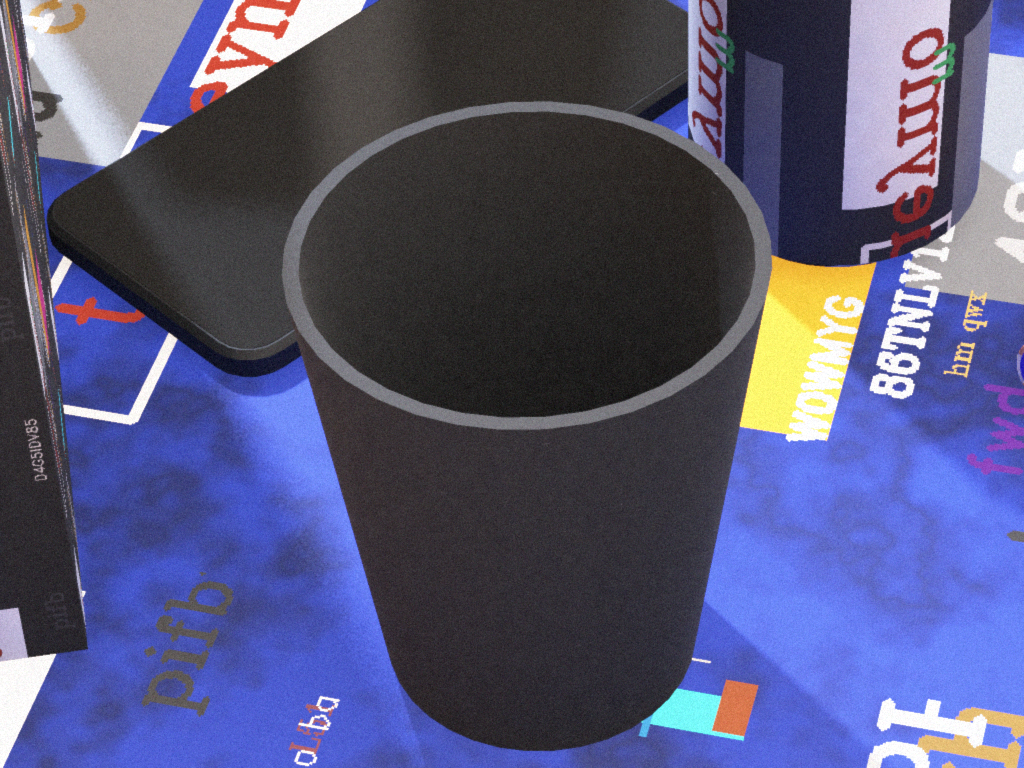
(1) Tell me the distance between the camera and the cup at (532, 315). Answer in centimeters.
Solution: Around 67.8 cm.
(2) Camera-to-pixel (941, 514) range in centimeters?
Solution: 71.1 cm from the camera.
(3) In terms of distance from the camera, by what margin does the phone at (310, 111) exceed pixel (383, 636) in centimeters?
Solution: That's about 11.9 cm.
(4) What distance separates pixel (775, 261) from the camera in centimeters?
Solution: I'd estimate 76.8 cm.
